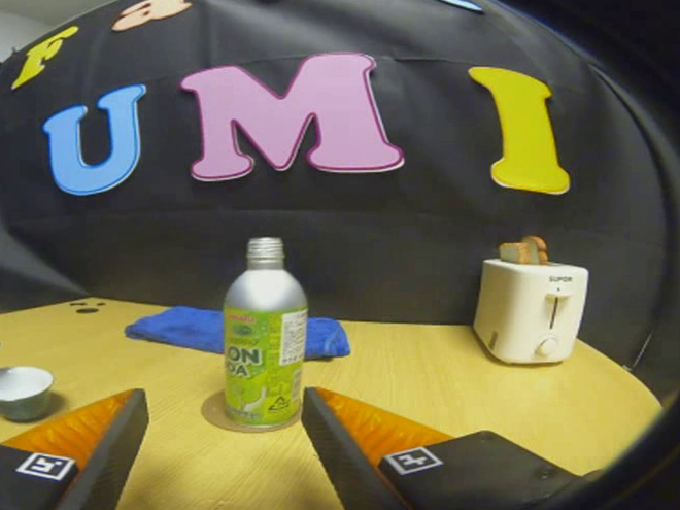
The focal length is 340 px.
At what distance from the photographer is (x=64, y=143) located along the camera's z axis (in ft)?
1.54

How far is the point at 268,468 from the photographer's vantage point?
0.599ft

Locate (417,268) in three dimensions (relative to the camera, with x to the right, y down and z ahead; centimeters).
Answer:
(13.3, 2.3, 54.3)

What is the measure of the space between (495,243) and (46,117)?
0.93 meters

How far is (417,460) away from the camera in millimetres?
78

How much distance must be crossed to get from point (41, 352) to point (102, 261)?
32.5cm

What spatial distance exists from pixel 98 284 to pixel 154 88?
0.53 metres

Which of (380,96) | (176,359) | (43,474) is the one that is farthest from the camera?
(380,96)

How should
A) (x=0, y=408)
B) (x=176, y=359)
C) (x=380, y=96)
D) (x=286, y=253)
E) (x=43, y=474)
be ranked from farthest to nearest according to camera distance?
1. (x=286, y=253)
2. (x=380, y=96)
3. (x=176, y=359)
4. (x=0, y=408)
5. (x=43, y=474)

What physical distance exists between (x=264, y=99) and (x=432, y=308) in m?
0.48

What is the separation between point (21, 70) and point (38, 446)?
0.98 metres

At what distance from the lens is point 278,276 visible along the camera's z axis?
23.4 cm

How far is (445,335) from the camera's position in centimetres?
51.8

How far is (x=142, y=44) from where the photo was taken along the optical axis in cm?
43.4

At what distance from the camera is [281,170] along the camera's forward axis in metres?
0.50

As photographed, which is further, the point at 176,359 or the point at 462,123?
the point at 462,123

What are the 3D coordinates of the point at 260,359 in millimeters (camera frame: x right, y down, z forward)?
(-56, 87, 225)

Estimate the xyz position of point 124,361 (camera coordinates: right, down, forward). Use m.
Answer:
(-0.270, 0.159, 0.332)

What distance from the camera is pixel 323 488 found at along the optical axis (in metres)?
0.17

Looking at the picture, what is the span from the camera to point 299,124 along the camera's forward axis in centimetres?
47.8

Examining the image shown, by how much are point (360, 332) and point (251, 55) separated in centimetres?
55.5

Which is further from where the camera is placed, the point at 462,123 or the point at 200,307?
the point at 200,307

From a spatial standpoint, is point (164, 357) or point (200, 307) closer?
point (164, 357)
